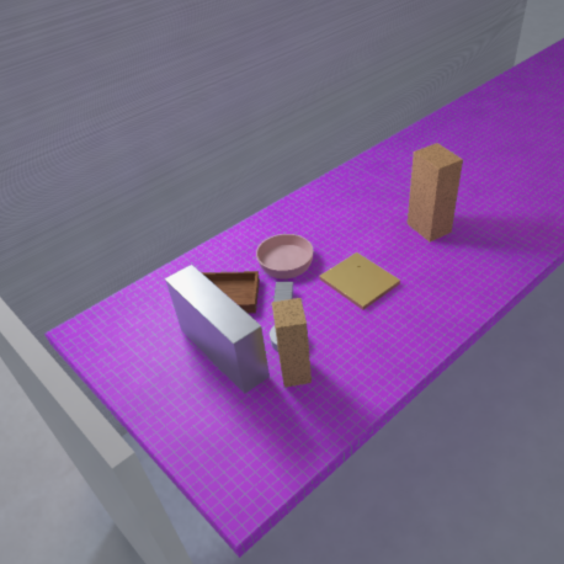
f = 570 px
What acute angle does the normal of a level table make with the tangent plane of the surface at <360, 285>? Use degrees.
90°
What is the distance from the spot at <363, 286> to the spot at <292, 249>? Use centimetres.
17.1 cm
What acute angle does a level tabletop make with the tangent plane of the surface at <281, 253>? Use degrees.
0°
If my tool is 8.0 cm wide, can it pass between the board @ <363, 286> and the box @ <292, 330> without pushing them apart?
yep
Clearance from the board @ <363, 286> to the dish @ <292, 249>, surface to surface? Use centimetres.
3.0 cm
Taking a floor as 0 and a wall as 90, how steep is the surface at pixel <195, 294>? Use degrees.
1°
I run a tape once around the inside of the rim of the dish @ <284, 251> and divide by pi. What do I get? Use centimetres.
10.0 cm
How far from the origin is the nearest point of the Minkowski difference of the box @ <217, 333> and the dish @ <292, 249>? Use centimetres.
13.7 cm
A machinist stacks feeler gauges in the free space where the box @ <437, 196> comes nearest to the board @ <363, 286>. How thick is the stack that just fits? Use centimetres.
12.5 cm
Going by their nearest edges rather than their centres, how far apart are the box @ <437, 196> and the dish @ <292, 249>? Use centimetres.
20.5 cm
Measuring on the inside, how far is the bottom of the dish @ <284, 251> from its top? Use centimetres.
2.1 cm
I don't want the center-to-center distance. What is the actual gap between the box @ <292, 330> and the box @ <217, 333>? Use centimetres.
1.8 cm
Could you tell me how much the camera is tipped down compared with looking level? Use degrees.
42°
